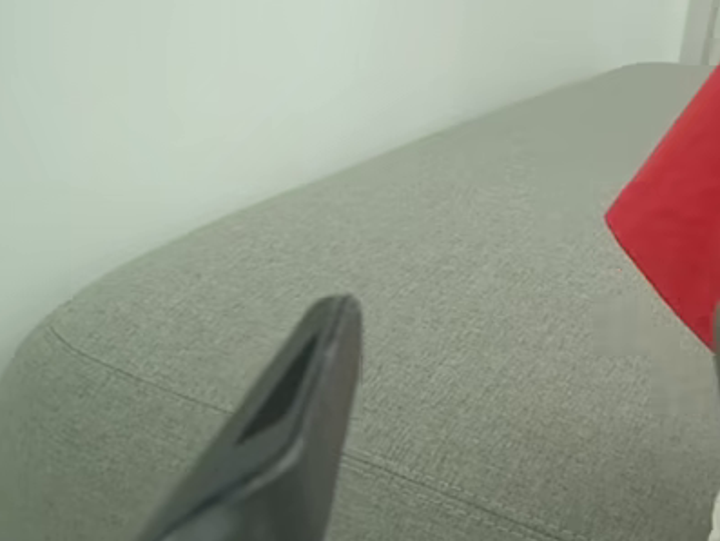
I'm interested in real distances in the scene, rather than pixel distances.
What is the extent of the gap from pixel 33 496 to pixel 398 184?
32.3 centimetres

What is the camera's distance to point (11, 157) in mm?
552

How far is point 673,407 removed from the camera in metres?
0.414

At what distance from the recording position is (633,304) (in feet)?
1.600

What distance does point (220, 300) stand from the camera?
513 mm

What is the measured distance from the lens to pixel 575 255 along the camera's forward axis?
0.539 metres

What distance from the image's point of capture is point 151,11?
60.3 centimetres

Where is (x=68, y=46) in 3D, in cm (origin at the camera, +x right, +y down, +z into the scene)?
(-16.7, -13.1, 56.0)

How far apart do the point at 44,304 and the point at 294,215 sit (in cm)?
16.7

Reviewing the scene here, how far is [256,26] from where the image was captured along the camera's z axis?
68.3cm

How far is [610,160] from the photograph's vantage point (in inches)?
27.40

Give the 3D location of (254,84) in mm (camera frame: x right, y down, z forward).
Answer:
(-76, -140, 701)

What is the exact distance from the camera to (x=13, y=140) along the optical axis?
551mm

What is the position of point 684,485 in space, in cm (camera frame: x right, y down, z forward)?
(14.4, 9.7, 37.6)
